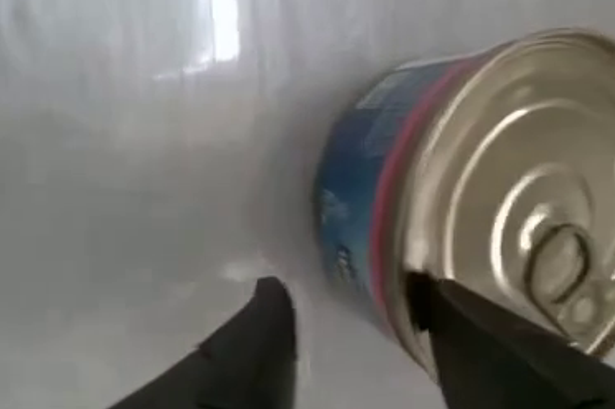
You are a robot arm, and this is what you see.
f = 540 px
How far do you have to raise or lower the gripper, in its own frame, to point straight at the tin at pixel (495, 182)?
2.4 centimetres up
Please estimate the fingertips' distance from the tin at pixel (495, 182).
3.5 centimetres
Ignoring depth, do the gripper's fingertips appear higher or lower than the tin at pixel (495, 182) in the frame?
lower
